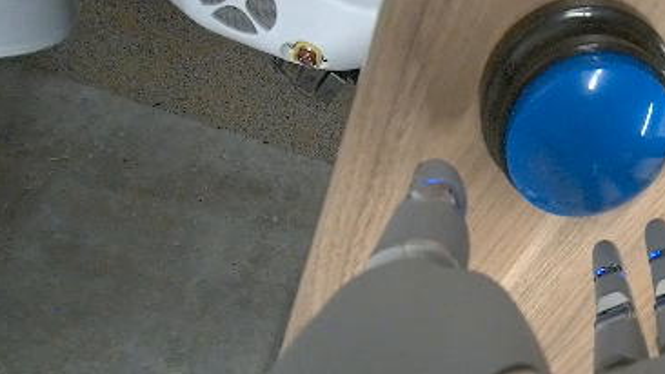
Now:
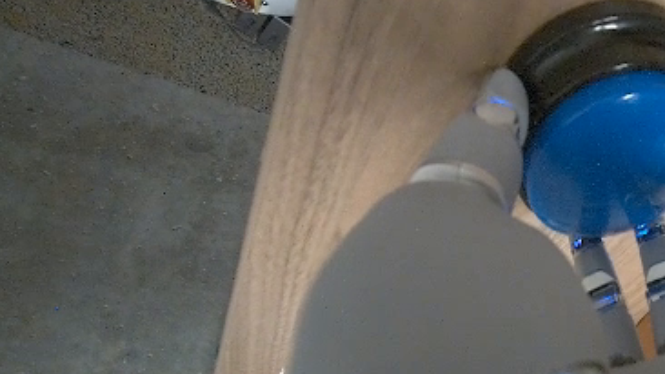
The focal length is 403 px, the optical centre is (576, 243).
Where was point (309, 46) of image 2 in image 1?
[382, 59]
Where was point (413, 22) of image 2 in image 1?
[461, 38]
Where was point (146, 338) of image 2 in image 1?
[204, 363]
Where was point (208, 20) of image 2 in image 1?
[274, 80]
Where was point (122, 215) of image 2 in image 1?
[192, 250]
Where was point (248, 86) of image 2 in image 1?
[304, 136]
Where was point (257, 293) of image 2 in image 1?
[321, 282]
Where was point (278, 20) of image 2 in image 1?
[333, 76]
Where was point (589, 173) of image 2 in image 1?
moved
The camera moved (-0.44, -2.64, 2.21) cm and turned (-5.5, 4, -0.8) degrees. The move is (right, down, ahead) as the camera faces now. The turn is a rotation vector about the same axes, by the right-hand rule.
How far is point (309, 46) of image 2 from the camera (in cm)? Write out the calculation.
Same point in image 1: (382, 59)
Lens distortion: small, but non-square pixels can throw off triangulation
Depth by eye ≈ 11.9 cm
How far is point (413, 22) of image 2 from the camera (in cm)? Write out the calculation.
Same point in image 1: (461, 38)
Lens distortion: small, but non-square pixels can throw off triangulation
Depth by eye ≈ 12.1 cm
